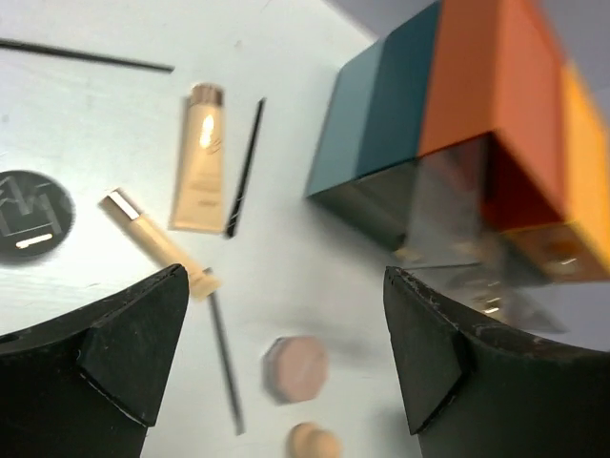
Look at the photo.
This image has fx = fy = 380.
(1) In a sideways sweep starting at the far right edge of the camera view, does the gripper line up with the round black compact after or before its current spot?
Solution: after
(2) Where should a text box go to avoid covering the beige tube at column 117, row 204, right or left?
Solution: right
(3) Gripper's leading side when heading for the beige tube, camera view: right or left?
Solution: left
(4) Starting from the centre of the picture, which direction leads away from the round black compact, left or right?
Solution: right
